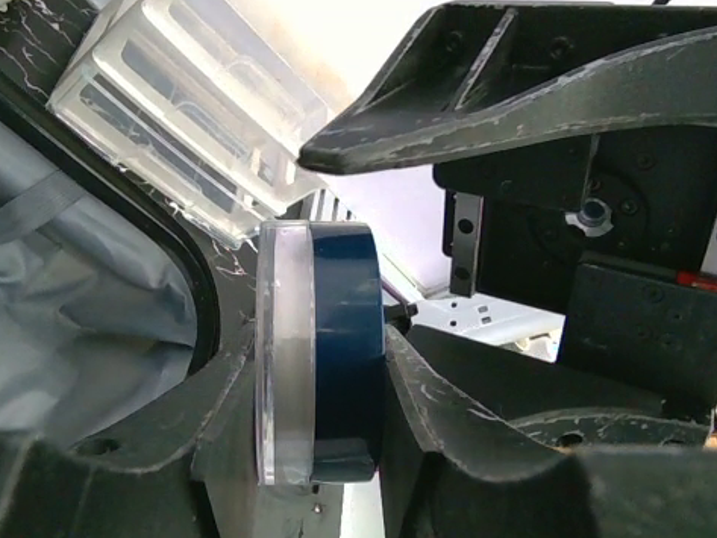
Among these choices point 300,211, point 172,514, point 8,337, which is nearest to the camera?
point 172,514

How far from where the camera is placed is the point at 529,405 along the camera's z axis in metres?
0.19

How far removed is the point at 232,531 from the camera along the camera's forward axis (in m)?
0.09

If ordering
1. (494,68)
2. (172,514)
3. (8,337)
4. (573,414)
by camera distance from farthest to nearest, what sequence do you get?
(8,337), (573,414), (494,68), (172,514)

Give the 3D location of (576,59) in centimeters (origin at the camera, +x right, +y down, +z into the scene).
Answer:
(5.8, -5.6, 16.0)

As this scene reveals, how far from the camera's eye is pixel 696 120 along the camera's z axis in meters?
0.14

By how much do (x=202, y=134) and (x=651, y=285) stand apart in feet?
1.42

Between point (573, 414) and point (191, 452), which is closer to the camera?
point (191, 452)

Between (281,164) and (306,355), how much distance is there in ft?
1.52

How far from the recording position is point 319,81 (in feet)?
1.58

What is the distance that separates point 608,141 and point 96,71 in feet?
1.42

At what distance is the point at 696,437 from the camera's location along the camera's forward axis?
0.19 meters

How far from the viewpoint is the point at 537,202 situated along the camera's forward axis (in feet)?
0.62

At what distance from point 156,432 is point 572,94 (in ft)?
0.37

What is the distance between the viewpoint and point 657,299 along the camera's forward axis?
0.613 feet

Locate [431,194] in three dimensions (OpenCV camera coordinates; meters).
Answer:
(0.105, -0.109, 0.867)

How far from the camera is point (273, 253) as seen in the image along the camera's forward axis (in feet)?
0.41

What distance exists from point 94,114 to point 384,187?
1.470 feet

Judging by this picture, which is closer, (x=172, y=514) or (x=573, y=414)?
(x=172, y=514)

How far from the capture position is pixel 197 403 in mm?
89

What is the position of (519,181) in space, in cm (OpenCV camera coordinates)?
(5.0, -2.8, 18.8)

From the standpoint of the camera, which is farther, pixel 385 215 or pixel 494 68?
pixel 385 215

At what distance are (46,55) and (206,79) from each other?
0.17m
